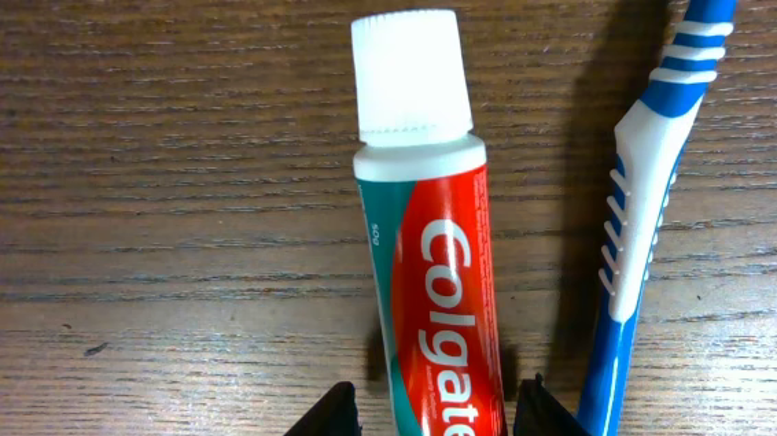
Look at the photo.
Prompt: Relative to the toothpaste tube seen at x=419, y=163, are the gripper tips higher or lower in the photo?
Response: Lower.

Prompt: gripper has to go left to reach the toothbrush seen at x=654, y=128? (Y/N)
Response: N.

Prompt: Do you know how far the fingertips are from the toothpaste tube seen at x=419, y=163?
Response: Roughly 5.4 centimetres.

